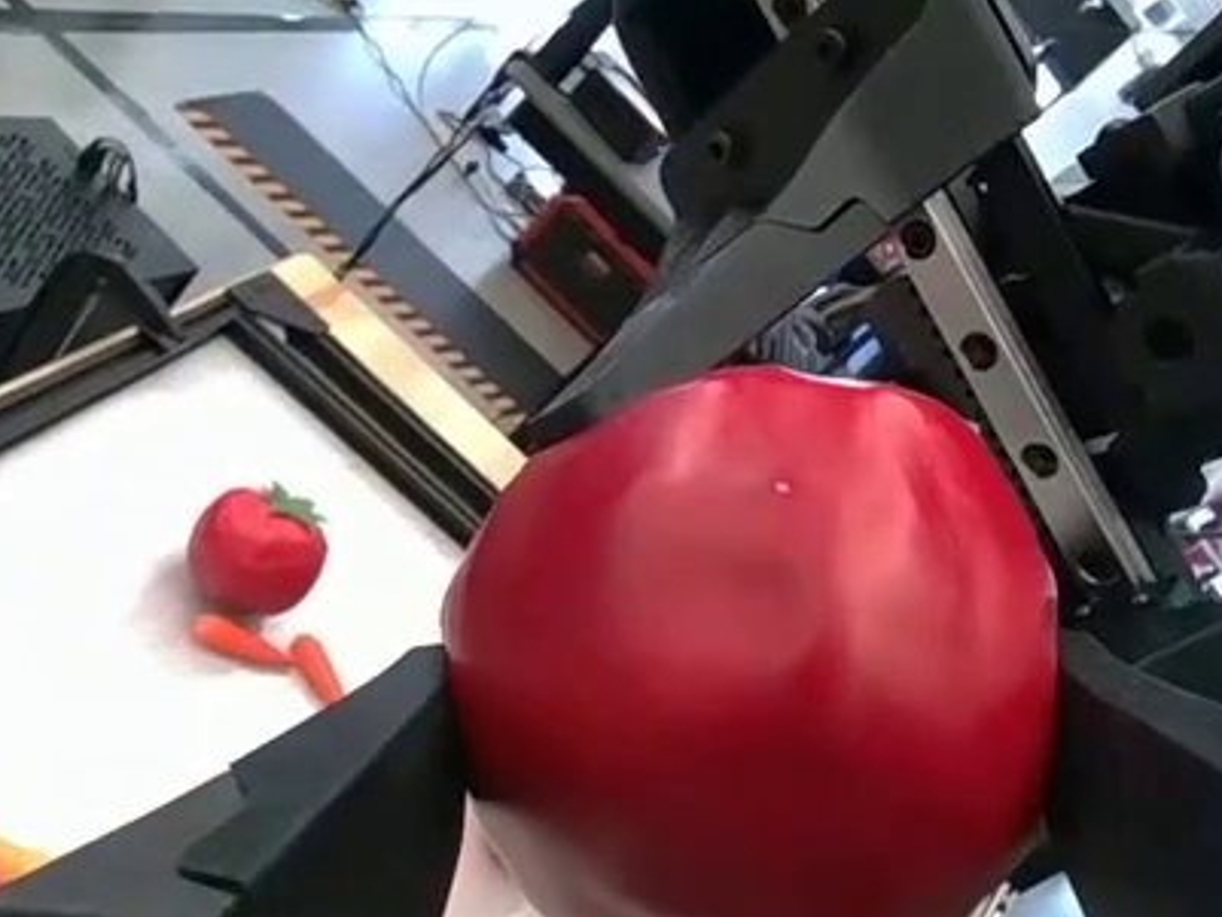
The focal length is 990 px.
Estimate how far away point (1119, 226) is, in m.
0.140
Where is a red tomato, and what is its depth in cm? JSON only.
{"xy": [751, 623], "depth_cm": 8.4}
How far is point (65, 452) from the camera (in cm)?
50.8
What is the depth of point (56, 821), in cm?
39.5
